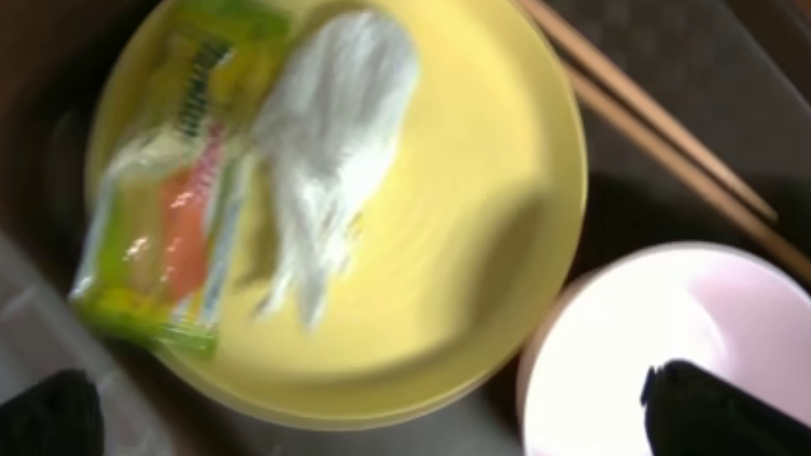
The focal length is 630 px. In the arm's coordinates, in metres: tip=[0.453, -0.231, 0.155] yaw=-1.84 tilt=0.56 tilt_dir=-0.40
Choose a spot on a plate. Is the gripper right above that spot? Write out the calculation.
Plate: pixel (443, 294)
Spot straight below the gripper: (334, 300)
Gap right in the picture ≈ 0.044 m
Gap up in the picture ≈ 0.002 m
Picture right, in the arm's axes = (cos(yaw), sin(yaw)) = (cos(-1.84), sin(-1.84)) = (-0.266, -0.964)
Picture up, in the arm's axes = (-sin(yaw), cos(yaw)) = (0.964, -0.266)
Move = gap right × picture right + gap up × picture up = 0.044 × (-0.266, -0.964) + 0.002 × (0.964, -0.266) = (-0.010, -0.043) m
Goal = tip + move = (0.453, -0.231) + (-0.010, -0.043) = (0.443, -0.274) m
Length of the move = √((-0.010)² + (-0.043)²) = 0.044 m
Lined up (within 0.02 m)? 0.044 ≥ 0.02, so no
